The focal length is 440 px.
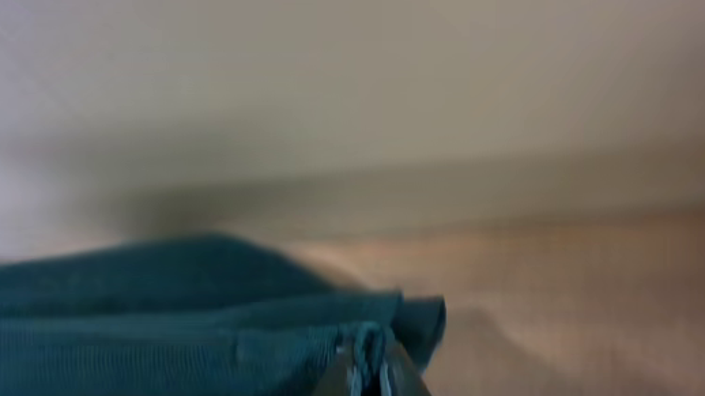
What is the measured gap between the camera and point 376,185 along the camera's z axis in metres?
0.498

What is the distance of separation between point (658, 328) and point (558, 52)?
331mm

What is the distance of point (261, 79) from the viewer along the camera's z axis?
0.370 metres

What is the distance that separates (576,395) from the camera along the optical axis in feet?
1.445

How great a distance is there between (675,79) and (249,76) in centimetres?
35.8

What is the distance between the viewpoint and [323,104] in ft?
1.292

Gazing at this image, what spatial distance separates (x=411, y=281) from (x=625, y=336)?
246mm

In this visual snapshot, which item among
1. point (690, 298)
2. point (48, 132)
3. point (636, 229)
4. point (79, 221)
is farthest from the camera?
point (79, 221)

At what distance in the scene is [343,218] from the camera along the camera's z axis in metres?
0.559

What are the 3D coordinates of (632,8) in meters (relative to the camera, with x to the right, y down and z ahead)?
(0.200, -0.135, 0.301)

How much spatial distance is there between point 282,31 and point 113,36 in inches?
4.91

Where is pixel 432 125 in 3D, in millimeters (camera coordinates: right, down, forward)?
(76, -68, 413)

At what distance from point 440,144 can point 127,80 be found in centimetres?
28.4

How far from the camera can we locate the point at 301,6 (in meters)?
0.311

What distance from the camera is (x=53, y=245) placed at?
0.628 meters

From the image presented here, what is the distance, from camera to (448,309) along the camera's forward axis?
20.63 inches

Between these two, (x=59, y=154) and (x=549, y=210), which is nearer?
(x=59, y=154)

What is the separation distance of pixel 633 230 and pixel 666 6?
31.5 centimetres

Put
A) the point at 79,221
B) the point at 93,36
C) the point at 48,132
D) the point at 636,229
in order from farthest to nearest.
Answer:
the point at 79,221 > the point at 636,229 > the point at 48,132 > the point at 93,36

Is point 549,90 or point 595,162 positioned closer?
point 549,90

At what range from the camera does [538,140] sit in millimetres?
429

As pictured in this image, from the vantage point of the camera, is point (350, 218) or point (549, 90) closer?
point (549, 90)

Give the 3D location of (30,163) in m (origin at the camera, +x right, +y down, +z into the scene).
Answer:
(-0.332, -0.035, 0.473)
